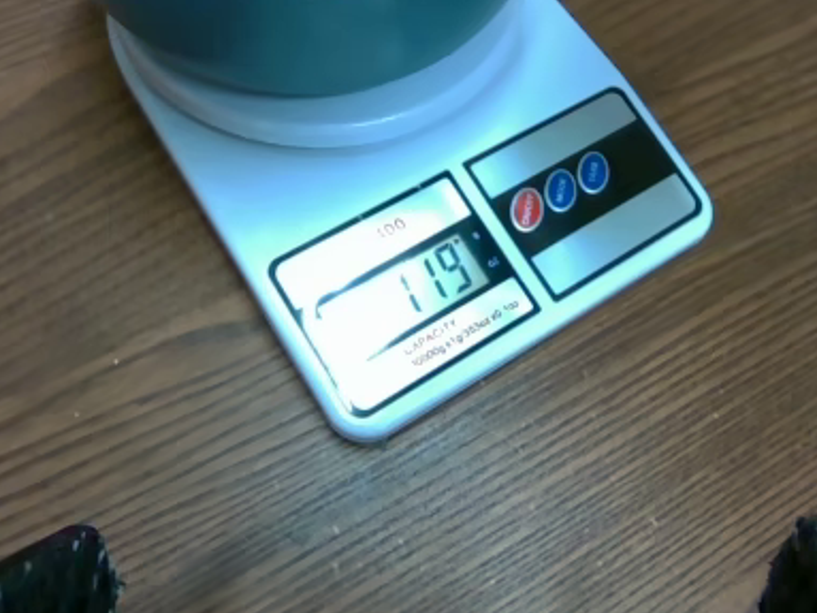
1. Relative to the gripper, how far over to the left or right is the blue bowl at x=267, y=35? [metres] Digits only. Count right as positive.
-0.044
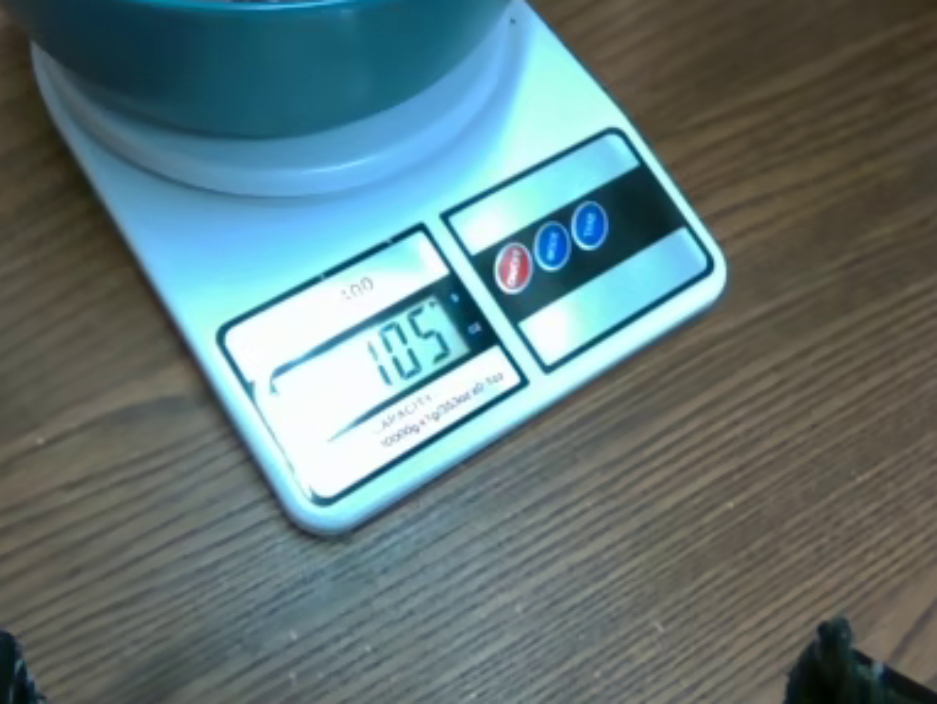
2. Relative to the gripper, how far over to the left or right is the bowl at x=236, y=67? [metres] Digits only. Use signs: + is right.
-0.038
